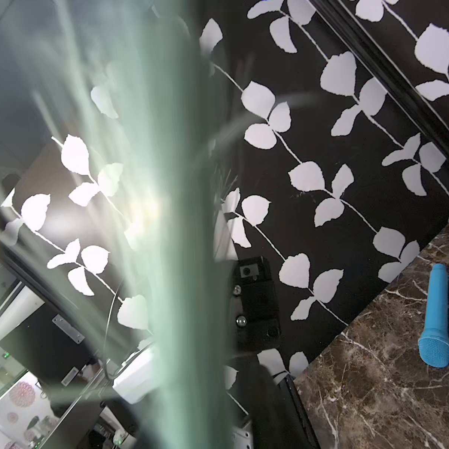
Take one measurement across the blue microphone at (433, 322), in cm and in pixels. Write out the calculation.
Physical size ~ 19.7 cm
Edge pixels: (430, 274), (437, 367)
Size in the image = sqrt((437 - 430)**2 + (367 - 274)**2) = 93 px
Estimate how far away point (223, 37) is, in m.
0.644
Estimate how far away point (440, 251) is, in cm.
63.2
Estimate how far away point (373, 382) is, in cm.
54.0
